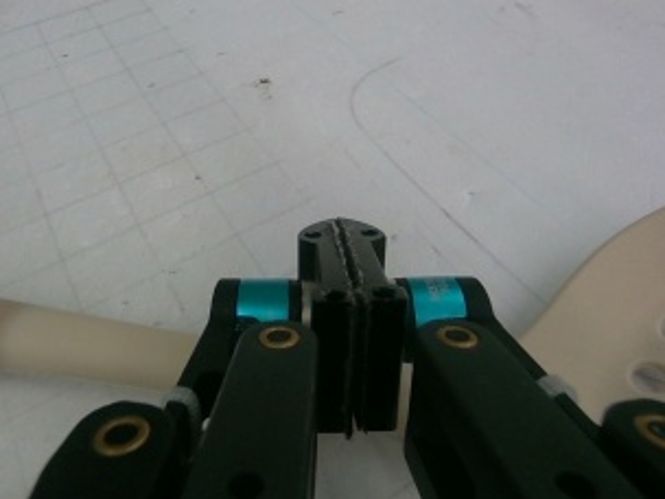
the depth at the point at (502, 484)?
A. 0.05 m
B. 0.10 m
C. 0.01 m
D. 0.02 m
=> A.
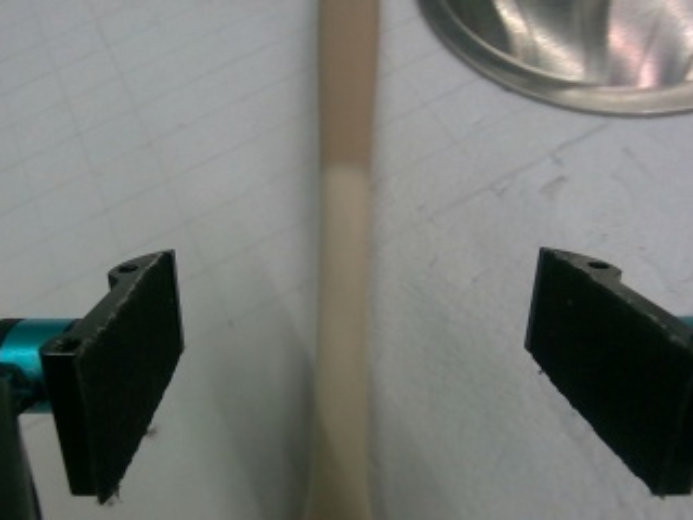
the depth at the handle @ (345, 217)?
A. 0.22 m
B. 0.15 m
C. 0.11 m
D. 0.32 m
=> B.
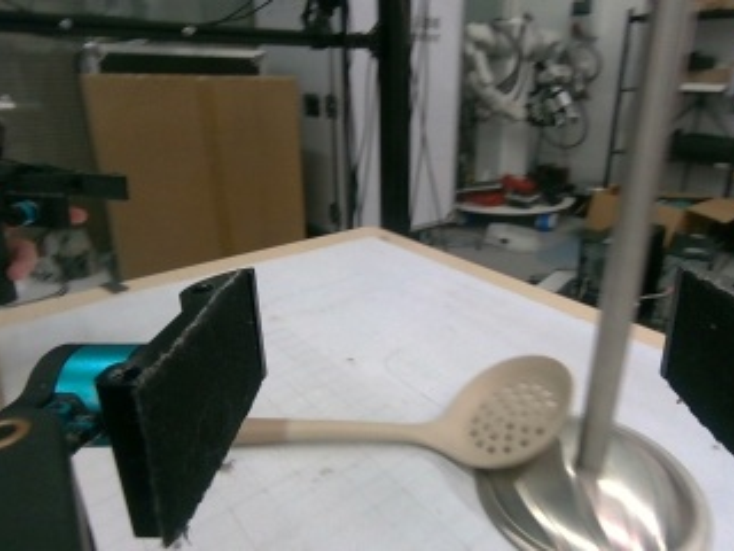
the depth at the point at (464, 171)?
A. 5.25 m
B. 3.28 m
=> B.
